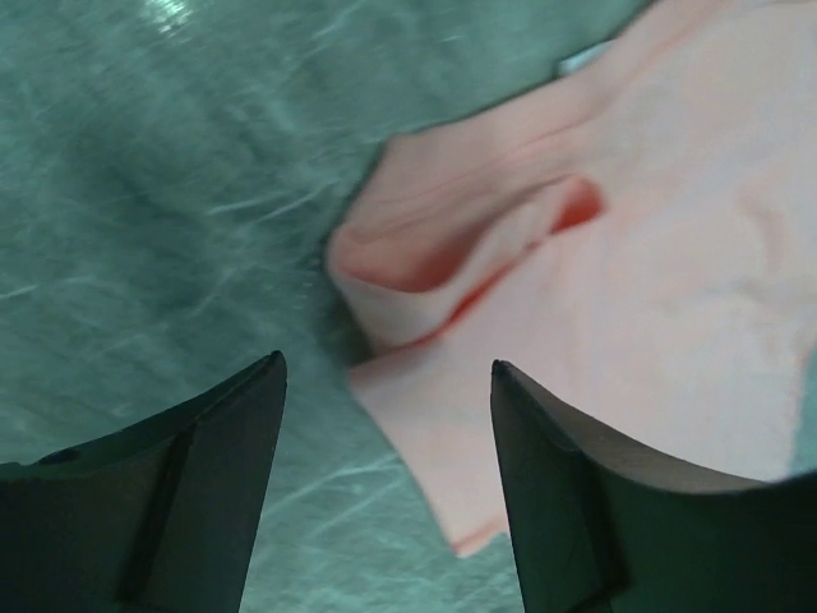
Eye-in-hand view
The side offset from the fingertips to the pink cloth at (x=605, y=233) works out to 102 mm right.
The axial distance from the jaws to the pink cloth is 104 mm.
